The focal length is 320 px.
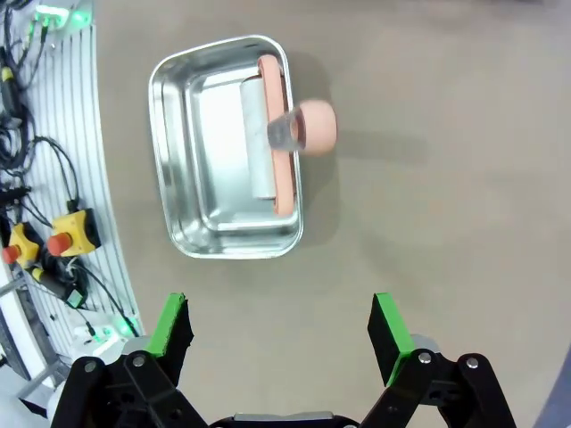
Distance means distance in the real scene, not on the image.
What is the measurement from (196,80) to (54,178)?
1.534ft

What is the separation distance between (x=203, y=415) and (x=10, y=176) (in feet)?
2.249

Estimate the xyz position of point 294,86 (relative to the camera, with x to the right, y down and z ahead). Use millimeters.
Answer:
(8, -126, 288)

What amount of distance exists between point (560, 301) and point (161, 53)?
1.791 ft

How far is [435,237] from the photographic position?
29.7 cm

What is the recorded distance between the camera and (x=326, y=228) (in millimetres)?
317

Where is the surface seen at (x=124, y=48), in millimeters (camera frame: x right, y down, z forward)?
(-189, -200, 308)

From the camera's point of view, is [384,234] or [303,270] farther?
[303,270]

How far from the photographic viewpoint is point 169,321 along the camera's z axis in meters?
0.113

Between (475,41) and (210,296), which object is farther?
(210,296)

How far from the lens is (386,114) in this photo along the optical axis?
278 millimetres

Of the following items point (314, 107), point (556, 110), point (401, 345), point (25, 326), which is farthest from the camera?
point (25, 326)

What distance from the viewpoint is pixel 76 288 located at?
567 mm

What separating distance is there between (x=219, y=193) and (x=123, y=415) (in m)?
0.262

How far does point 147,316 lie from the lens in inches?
15.53

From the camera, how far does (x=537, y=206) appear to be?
26.5 cm

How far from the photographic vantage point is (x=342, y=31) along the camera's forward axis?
26.6 cm

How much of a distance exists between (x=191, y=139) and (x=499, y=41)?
32.8 cm

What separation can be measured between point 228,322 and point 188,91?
26.3cm

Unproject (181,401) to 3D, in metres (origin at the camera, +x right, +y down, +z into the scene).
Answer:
(-0.028, 0.049, 0.074)

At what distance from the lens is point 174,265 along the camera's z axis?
363 mm

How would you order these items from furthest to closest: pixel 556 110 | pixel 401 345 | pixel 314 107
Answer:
1. pixel 556 110
2. pixel 314 107
3. pixel 401 345

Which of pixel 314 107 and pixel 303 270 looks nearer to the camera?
pixel 314 107
